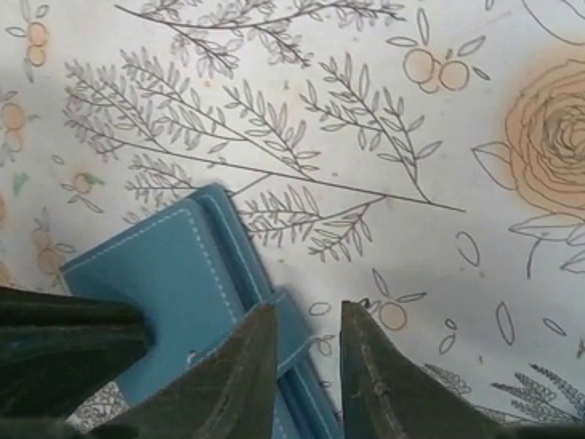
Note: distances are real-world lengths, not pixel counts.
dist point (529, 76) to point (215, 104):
0.101 m
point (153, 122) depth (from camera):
0.227 m
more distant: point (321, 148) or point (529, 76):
point (321, 148)
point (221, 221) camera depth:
0.213 m
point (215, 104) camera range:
0.213 m
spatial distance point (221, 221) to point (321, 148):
0.043 m
